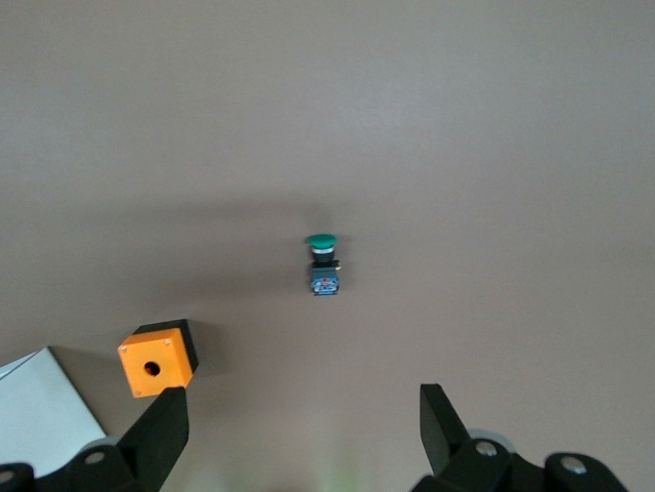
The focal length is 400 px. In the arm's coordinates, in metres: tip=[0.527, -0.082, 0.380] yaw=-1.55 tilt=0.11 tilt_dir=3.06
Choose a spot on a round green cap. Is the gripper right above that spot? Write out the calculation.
Round green cap: pixel (319, 241)
Going straight down, the gripper lands at: (322, 226)
Error right in the image ≈ -0.003 m
Error up in the image ≈ -0.017 m
Image right, in the arm's axes = (cos(yaw), sin(yaw)) = (cos(-1.55), sin(-1.55)) = (0.021, -1.000)
Image up, in the arm's axes = (-sin(yaw), cos(yaw)) = (1.000, 0.021)
Move = error right × image right + error up × image up = -0.003 × (0.021, -1.000) + (-0.017) × (1.000, 0.021) = (-0.017, 0.003) m
New position = tip + move = (0.527, -0.082) + (-0.017, 0.003) = (0.510, -0.079) m
Distance to move = √((-0.017)² + 0.003²) = 0.017 m
Lined up (within 0.02 m)? 0.017 < 0.02, so yes
